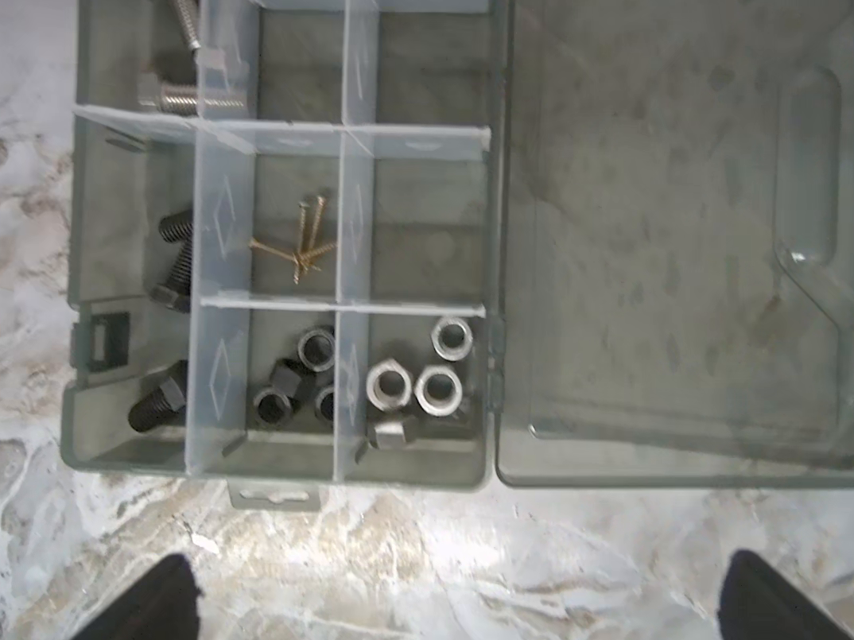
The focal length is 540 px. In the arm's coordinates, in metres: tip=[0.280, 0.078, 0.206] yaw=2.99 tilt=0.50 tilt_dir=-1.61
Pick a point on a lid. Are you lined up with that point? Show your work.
Lid: pixel (707, 79)
Where the gripper would land: (478, 391)
Gap right in the image ~ 0.121 m
Gap up in the image ~ 0.153 m
Image right, in the arm's axes = (cos(yaw), sin(yaw)) = (cos(2.99), sin(2.99)) = (-0.989, 0.151)
Image up, in the arm's axes = (-sin(yaw), cos(yaw)) = (-0.151, -0.989)
Move = gap right * image right + gap up * image up = 0.121 * (-0.989, 0.151) + 0.153 * (-0.151, -0.989) = (-0.143, -0.133) m
New position = tip + move = (0.280, 0.078) + (-0.143, -0.133) = (0.137, -0.055) m
Distance to move = sqrt((-0.143)**2 + (-0.133)**2) = 0.195 m
Lined up (within 0.02 m)? 0.195 >= 0.02, so no
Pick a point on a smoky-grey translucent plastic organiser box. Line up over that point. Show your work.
Smoky-grey translucent plastic organiser box: pixel (559, 39)
Where the gripper would land: (478, 391)
Gap right in the image ~ 0.044 m
Gap up in the image ~ 0.174 m
Image right, in the arm's axes = (cos(yaw), sin(yaw)) = (cos(2.99), sin(2.99)) = (-0.989, 0.151)
Image up, in the arm's axes = (-sin(yaw), cos(yaw)) = (-0.151, -0.989)
Move = gap right * image right + gap up * image up = 0.044 * (-0.989, 0.151) + 0.174 * (-0.151, -0.989) = (-0.070, -0.165) m
New position = tip + move = (0.280, 0.078) + (-0.070, -0.165) = (0.210, -0.087) m
Distance to move = sqrt((-0.070)**2 + (-0.165)**2) = 0.179 m
Lined up to begin with (within 0.02 m)? 0.179 >= 0.02, so no
